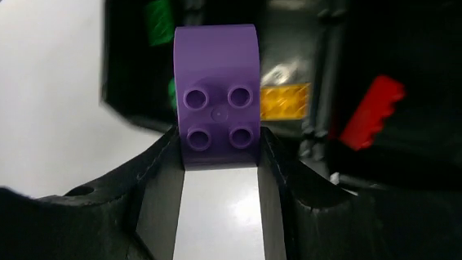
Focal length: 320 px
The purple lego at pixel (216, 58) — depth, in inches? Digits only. 4.6
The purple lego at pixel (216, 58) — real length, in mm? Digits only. 56
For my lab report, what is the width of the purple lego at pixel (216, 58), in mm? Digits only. 31
